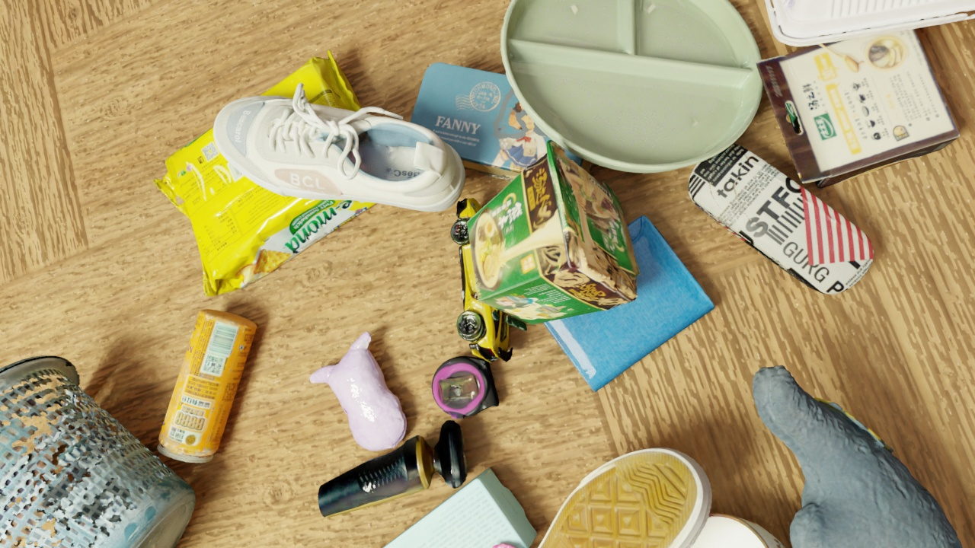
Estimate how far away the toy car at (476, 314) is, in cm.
63.7
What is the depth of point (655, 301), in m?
0.603
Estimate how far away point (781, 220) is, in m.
0.557
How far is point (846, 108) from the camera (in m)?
0.557
